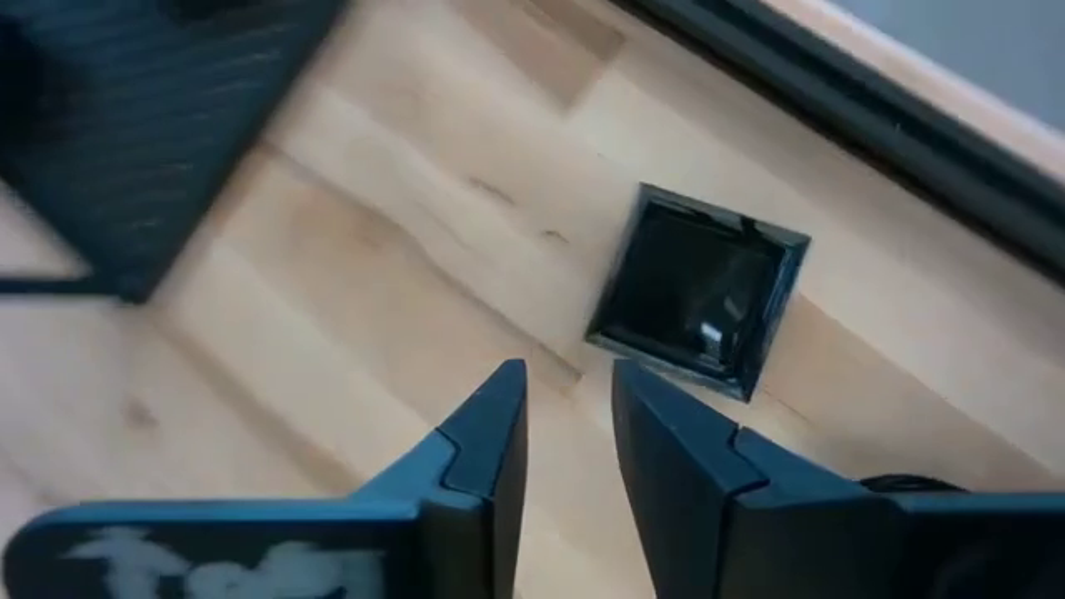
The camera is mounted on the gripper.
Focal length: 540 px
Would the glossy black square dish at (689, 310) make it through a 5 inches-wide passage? yep
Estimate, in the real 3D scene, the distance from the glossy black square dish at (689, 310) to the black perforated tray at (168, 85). Looks like 10.5 inches.
